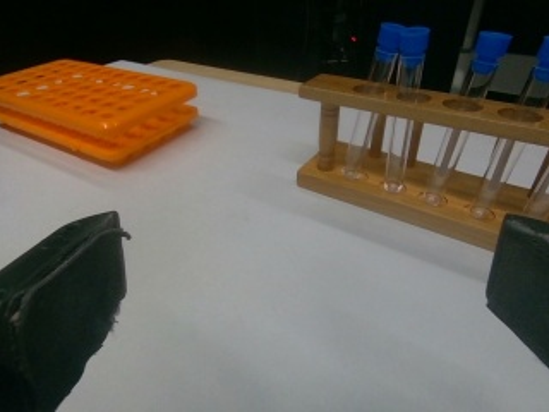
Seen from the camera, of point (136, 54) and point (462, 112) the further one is point (136, 54).
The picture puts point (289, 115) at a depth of 17 in.
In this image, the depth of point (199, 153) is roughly 14 in.
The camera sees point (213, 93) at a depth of 20 in.
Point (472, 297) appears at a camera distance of 9 in.
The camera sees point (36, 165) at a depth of 14 in.
